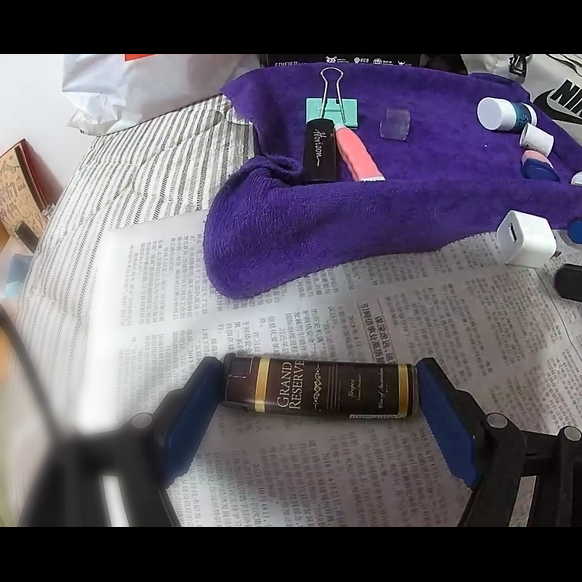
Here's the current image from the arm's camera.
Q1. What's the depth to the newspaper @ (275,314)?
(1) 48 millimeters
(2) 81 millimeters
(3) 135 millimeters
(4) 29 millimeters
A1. 3

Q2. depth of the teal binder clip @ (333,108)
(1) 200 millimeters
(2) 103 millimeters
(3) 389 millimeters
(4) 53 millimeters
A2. 1

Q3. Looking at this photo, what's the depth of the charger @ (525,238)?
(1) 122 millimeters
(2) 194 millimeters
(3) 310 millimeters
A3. 1

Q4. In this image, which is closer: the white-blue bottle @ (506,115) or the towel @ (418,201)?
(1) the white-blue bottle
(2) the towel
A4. 2

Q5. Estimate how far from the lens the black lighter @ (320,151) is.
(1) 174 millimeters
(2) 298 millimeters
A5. 1

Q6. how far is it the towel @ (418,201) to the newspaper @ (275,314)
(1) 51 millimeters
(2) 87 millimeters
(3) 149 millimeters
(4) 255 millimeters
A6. 2

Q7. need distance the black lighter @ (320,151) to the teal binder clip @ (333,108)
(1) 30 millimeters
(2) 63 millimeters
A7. 2

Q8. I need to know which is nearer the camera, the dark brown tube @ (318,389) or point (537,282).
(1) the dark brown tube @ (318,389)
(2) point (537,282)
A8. 1

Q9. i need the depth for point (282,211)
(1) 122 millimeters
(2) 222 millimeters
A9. 1

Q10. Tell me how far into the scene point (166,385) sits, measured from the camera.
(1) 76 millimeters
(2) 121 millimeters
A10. 2

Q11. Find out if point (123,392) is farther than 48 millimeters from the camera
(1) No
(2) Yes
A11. 2

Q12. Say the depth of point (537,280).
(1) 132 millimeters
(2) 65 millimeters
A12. 1

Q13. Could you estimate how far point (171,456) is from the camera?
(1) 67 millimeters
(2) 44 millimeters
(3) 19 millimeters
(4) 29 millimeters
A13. 1

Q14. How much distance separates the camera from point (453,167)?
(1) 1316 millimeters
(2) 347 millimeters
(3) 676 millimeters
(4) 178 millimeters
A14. 4

